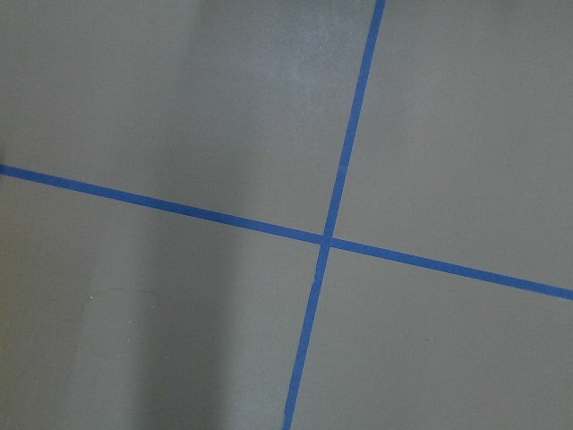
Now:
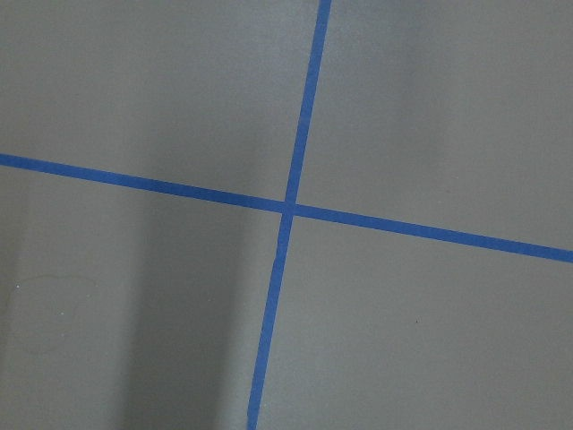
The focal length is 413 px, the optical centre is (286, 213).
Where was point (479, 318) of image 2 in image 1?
[477, 338]
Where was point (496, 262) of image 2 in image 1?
[492, 292]
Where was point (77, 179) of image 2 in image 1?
[148, 208]
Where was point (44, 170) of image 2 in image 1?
[120, 199]
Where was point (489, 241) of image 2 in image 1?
[487, 275]
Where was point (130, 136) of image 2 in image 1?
[196, 174]
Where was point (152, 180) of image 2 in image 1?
[213, 212]
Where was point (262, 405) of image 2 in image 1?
[297, 405]
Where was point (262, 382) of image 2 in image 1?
[297, 386]
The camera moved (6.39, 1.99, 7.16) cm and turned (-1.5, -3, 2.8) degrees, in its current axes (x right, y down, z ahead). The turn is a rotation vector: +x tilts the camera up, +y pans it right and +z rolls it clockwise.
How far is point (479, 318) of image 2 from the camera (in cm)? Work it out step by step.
Match in image 1: (477, 338)
Lens distortion: small
Without the rotation = (477, 338) rotated by (1.5, 3, -2.8) degrees = (508, 319)
Shift in x = 508 − 479 = 29 px
Pixels from centre = 508 − 286 = 222 px
Depth = (focal length × move right − pixels from centre × move ahead) ÷ shift = (413 × 6.39 − 222 × 7.16) ÷ 29 = (2639.07 − 1589.52) ÷ 29 = 1049.55 ÷ 29 = 36.2 cm
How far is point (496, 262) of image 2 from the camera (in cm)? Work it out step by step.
Match in image 1: (492, 292)
Lens distortion: small
Without the rotation = (492, 292) rotated by (1.5, 3, -2.8) degrees = (522, 272)
Shift in x = 522 − 496 = 26 px
Pixels from centre = 522 − 286 = 236 px
Depth = (focal length × move right − pixels from centre × move ahead) ÷ shift = (413 × 6.39 − 236 × 7.16) ÷ 26 = (2639.07 − 1689.76) ÷ 26 = 949.31 ÷ 26 = 36.5 cm
